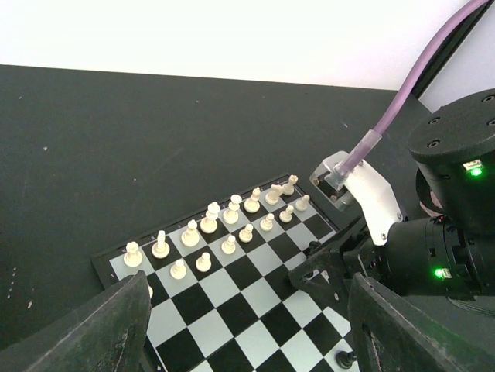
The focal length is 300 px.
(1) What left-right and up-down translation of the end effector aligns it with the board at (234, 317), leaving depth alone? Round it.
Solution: Left: 1 in and down: 7 in
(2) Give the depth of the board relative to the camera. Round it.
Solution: 12 in
